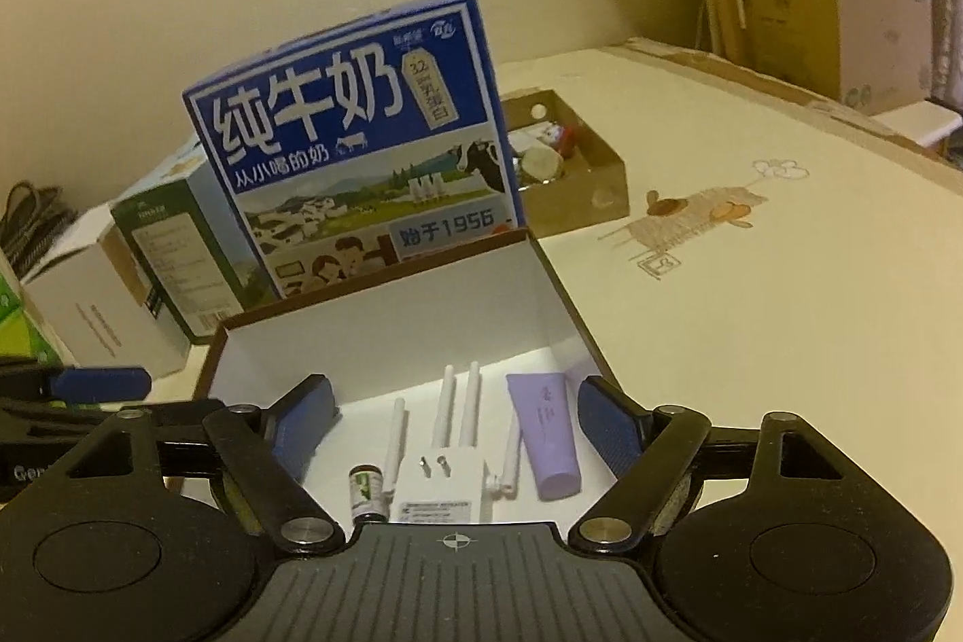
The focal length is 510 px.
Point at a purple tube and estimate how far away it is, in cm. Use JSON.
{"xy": [541, 407], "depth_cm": 34.1}
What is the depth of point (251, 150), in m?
0.355
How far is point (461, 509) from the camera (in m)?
0.274
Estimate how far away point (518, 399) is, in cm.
35.7
